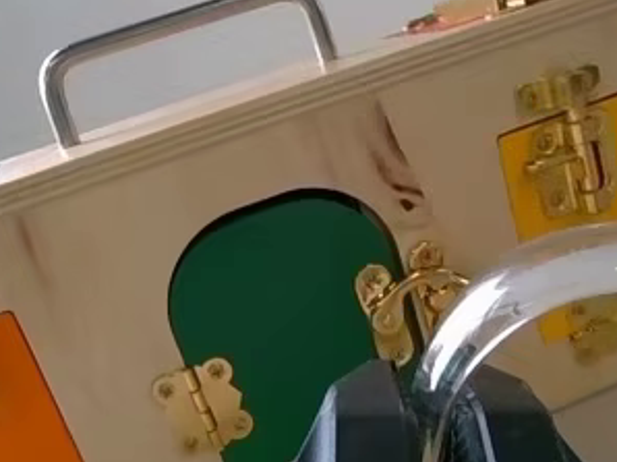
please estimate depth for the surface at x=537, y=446 7.2 cm
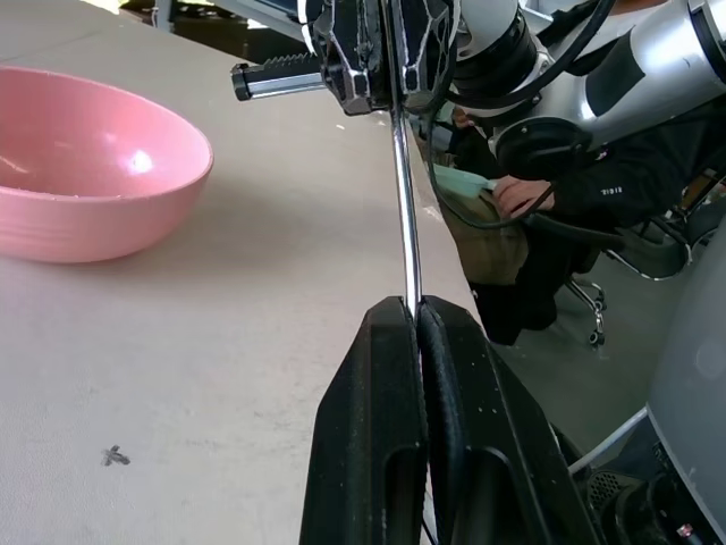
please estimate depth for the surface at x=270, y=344 22.8 cm
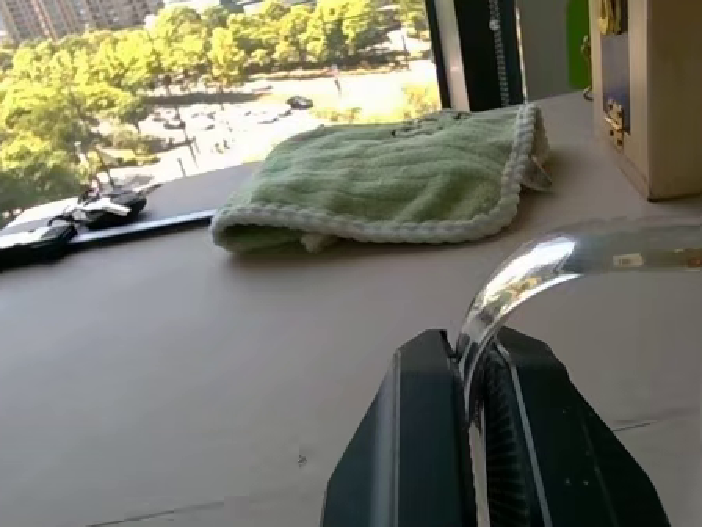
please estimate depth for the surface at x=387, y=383 7.8 cm
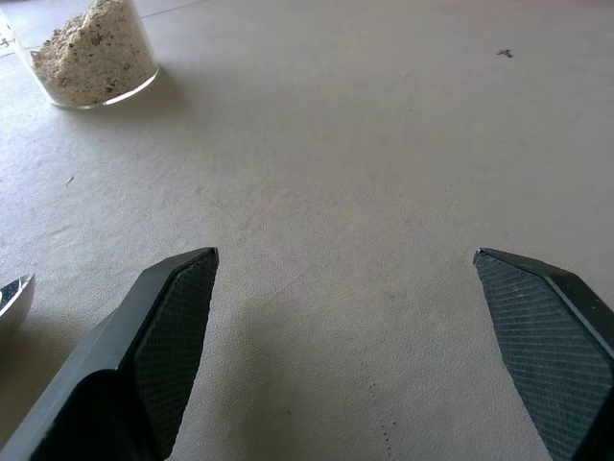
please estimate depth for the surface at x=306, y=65 19.7 cm
